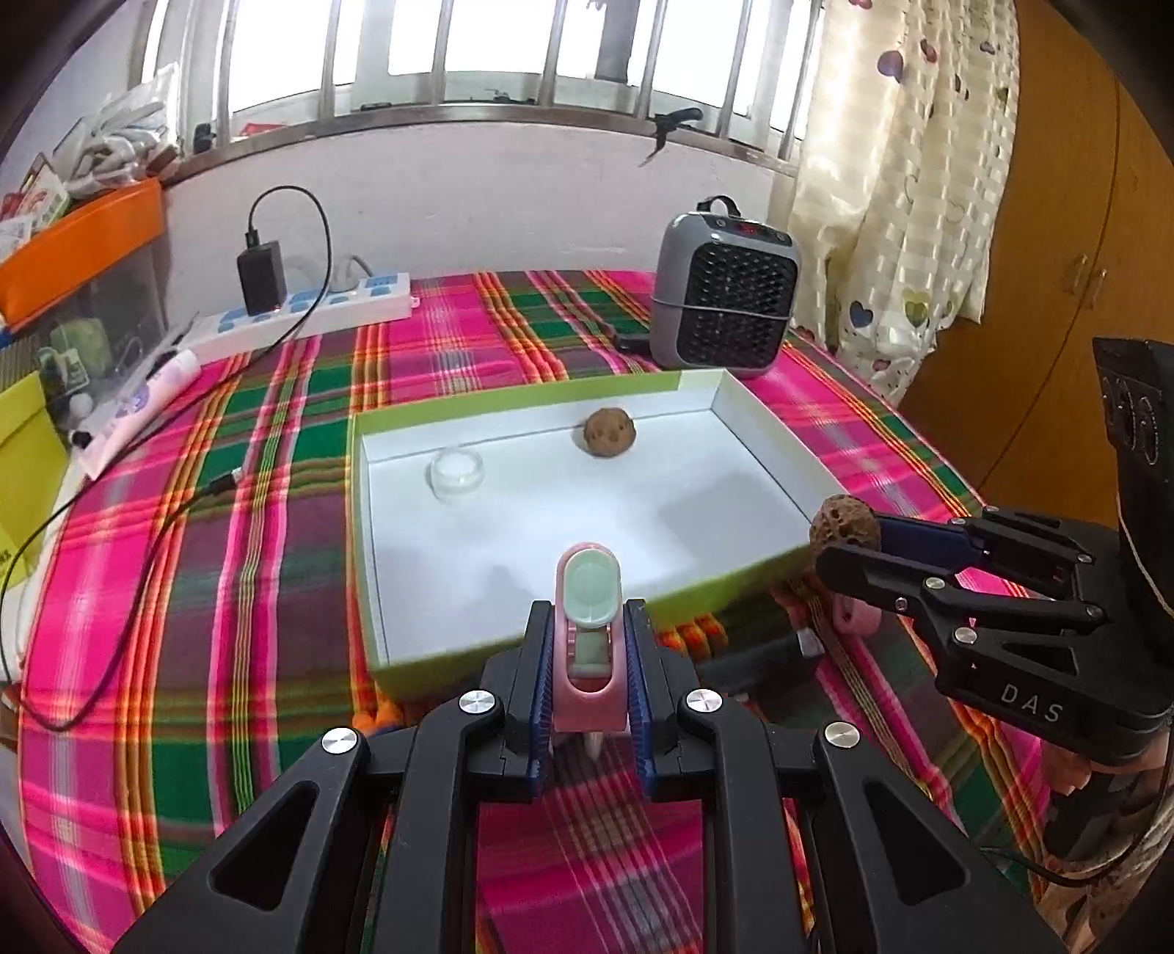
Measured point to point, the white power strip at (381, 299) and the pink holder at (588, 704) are 0.40 metres apart.
